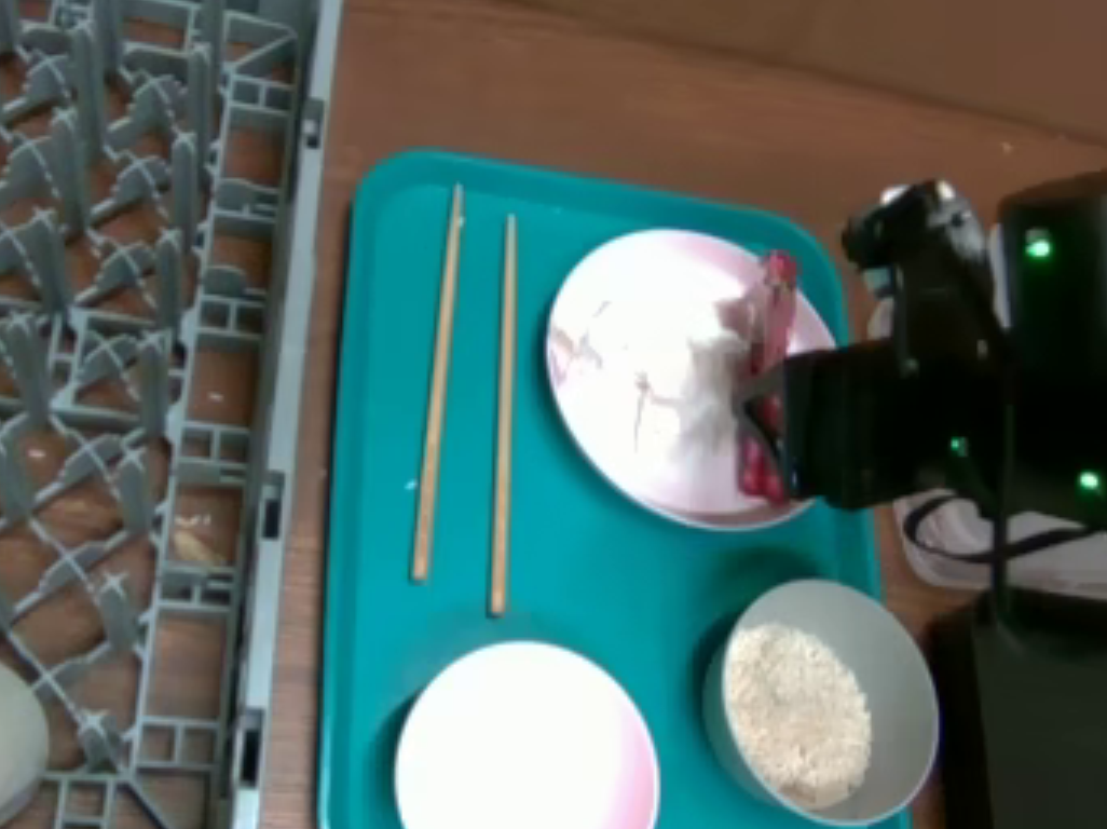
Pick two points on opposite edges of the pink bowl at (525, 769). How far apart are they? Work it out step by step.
True span ≈ 11.9 cm
Edge pixels: (396, 782), (658, 782)
Apparent span = 658 - 396 = 262 px
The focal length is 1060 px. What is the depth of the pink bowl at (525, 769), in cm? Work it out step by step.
Depth = focal length · true span / apparent span = 1060 · 11.9 / 262 = 48.1 cm
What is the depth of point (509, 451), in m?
0.56
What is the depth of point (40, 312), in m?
0.51
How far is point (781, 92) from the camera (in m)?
0.71
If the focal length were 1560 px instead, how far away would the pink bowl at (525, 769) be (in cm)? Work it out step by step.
Depth = focal length · true span / apparent span = 1560 · 11.9 / 262 = 70.9 cm
